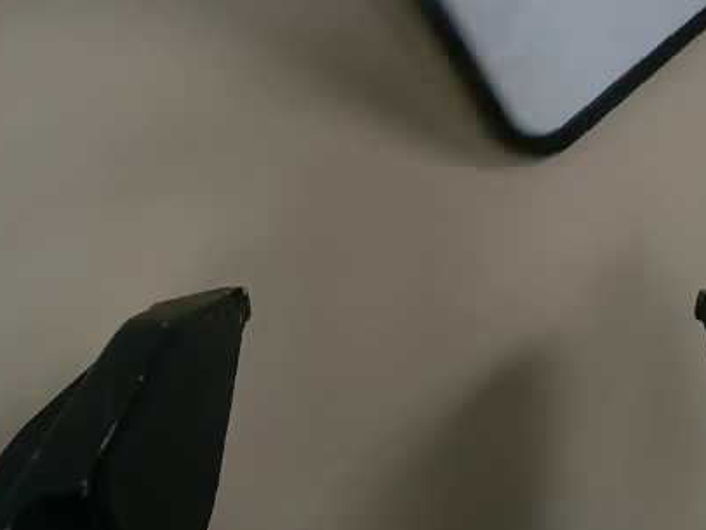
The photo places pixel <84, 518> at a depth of 6.2 cm.
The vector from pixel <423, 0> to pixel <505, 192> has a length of 4.0 cm.
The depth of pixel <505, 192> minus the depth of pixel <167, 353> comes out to 6.1 cm.
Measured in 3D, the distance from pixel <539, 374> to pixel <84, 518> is 8.0 cm.
